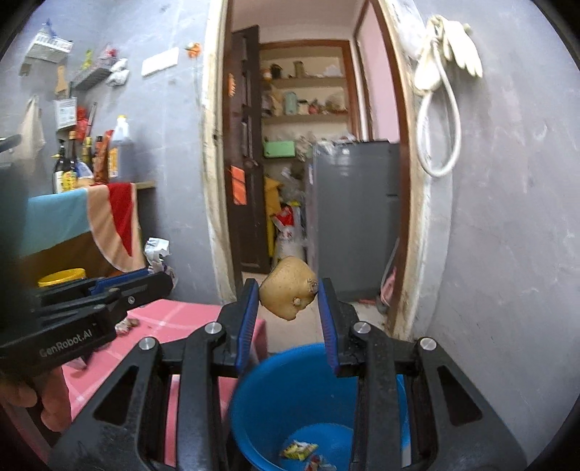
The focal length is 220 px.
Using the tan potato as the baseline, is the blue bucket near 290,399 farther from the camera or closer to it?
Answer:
Farther.
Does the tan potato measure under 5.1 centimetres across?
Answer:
Yes.
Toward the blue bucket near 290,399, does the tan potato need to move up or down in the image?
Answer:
Down.
